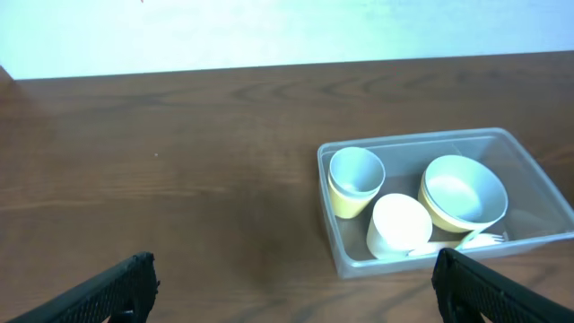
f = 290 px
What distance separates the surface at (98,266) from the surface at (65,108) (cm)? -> 38.7
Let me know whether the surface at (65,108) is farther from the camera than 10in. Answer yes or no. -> yes
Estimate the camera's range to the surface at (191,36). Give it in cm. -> 61.9
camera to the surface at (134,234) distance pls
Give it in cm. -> 45.0
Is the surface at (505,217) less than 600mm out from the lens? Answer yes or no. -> yes
